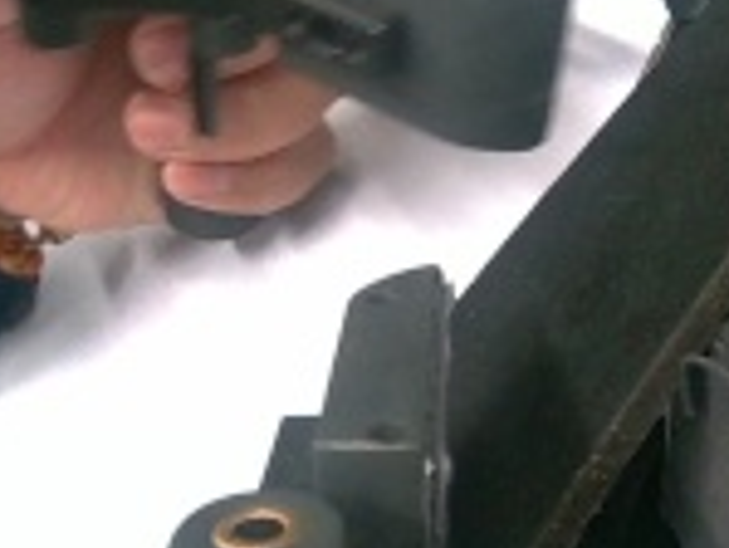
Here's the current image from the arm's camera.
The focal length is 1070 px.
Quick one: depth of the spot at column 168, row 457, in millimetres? Approximately 228 millimetres
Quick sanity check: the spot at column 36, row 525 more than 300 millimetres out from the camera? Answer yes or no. No
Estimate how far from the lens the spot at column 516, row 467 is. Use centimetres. Approximately 8.9 centimetres
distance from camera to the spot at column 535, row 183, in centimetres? Approximately 21.9 centimetres
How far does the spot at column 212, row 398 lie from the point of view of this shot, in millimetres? Approximately 233 millimetres
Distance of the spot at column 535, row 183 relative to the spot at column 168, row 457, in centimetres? Approximately 9.6 centimetres
